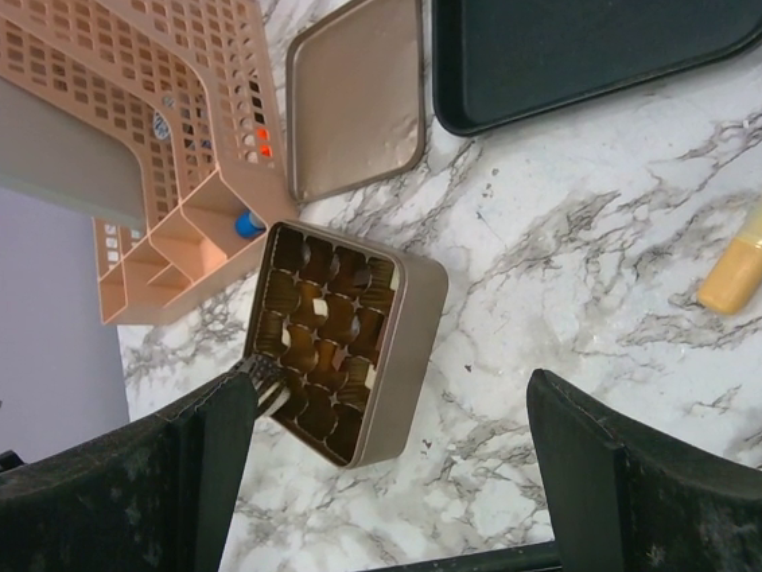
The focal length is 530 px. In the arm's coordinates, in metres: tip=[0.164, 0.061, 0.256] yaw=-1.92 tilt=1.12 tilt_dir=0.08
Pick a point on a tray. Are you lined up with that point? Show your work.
Tray: pixel (523, 53)
Spot straight below the gripper: (656, 369)
Offset right in the image ≈ -0.079 m
Offset up in the image ≈ 0.241 m
Image right, in the arm's axes = (cos(yaw), sin(yaw)) = (cos(-1.92), sin(-1.92)) = (-0.342, -0.940)
Image up, in the arm's axes = (-sin(yaw), cos(yaw)) = (0.940, -0.342)
Move = offset right × image right + offset up × image up = -0.079 × (-0.342, -0.940) + 0.241 × (0.940, -0.342) = (0.254, -0.008) m
Target = tip + move = (0.164, 0.061) + (0.254, -0.008) = (0.418, 0.053) m
Distance to move = √(0.254² + (-0.008)²) = 0.254 m
Lined up (within 0.02 m)? 0.254 ≥ 0.02, so no
